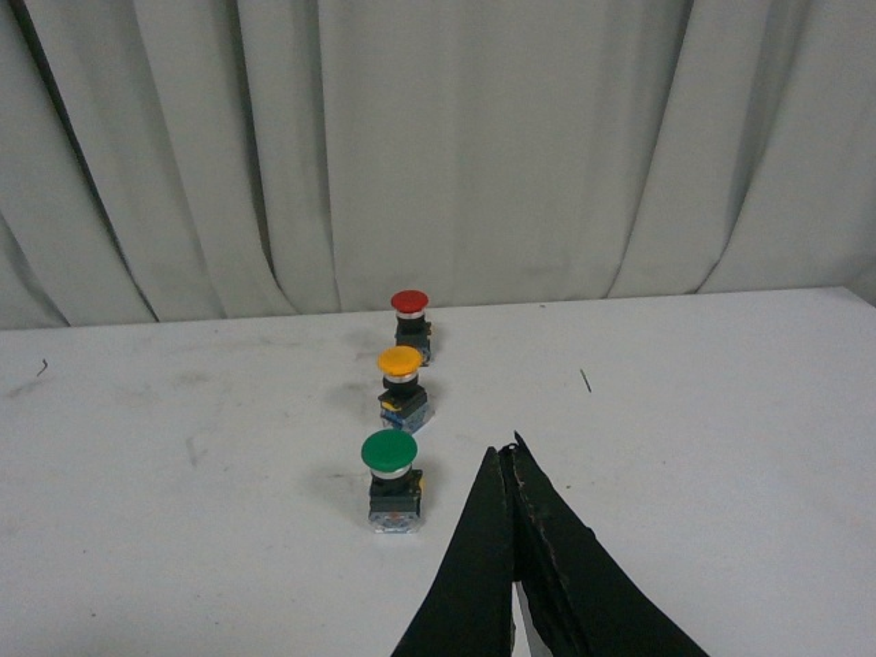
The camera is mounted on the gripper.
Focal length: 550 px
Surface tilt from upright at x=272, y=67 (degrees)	3
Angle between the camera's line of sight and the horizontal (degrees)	32
